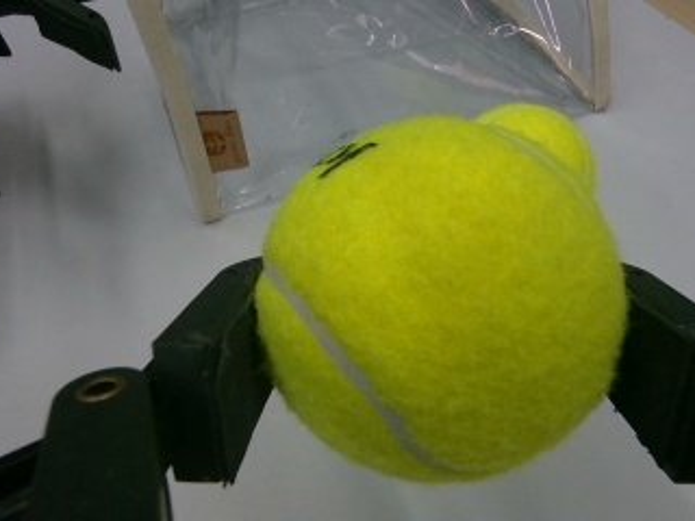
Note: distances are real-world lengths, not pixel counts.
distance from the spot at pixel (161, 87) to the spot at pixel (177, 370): 16.0 cm.
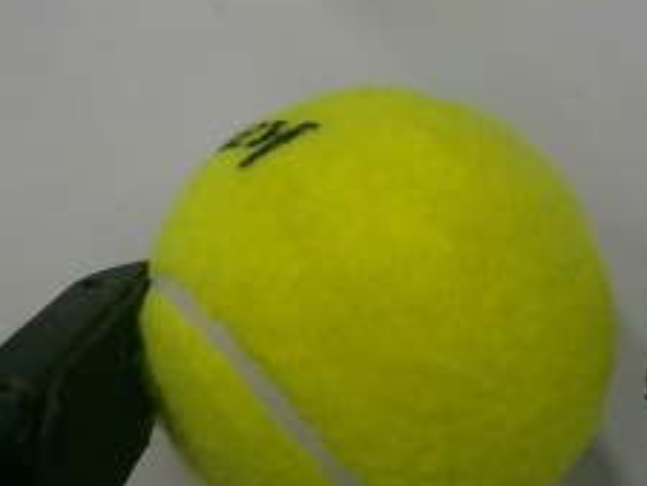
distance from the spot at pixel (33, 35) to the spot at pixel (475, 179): 14.1 cm.
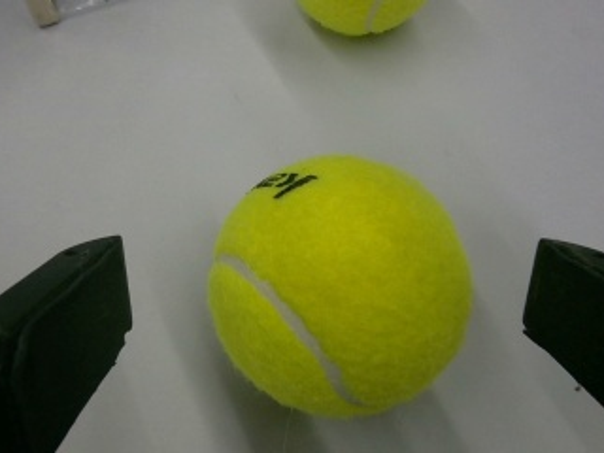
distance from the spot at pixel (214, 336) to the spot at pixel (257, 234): 6.5 cm.
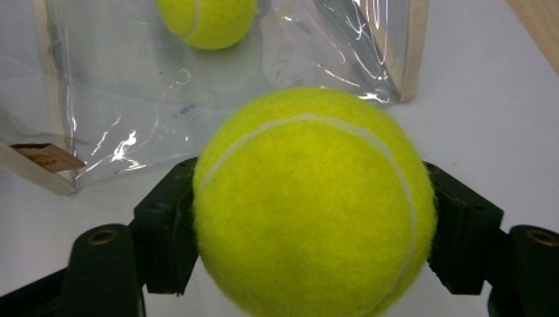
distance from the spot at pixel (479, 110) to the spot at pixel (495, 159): 3.7 cm.
